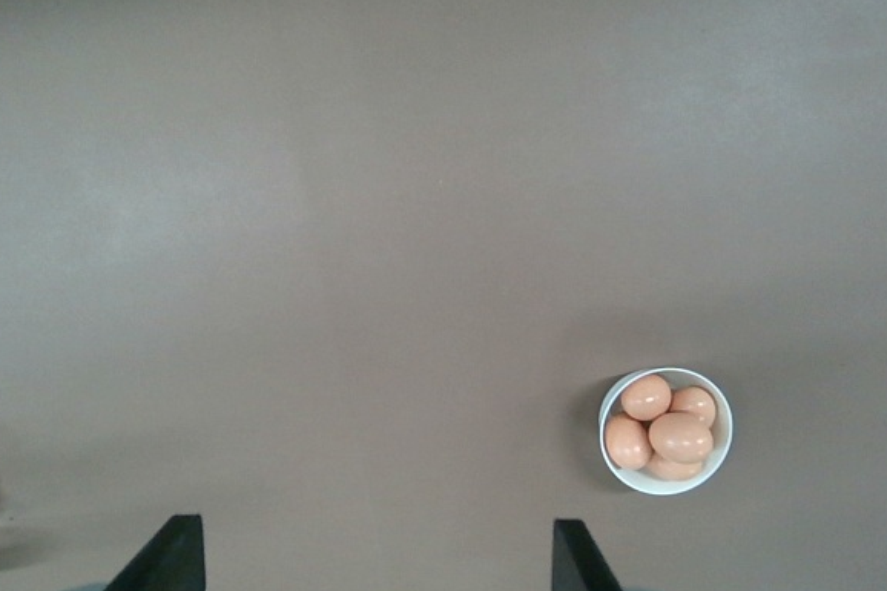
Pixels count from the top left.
Input: With fingertips that can travel 30 centimetres in a straight line, would the gripper manage to reach the bowl at pixel 680,378? Reply YES or NO.
Output: NO
Input: Suppose the tan-orange egg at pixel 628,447 doesn't move. Would the gripper need to move left to come in line with it? Reply YES or NO.
Output: NO
Input: After the gripper moves 70 centimetres in its pointing direction, are the fingertips beyond the point level with the tan-orange egg? Reply YES or NO.
Output: YES
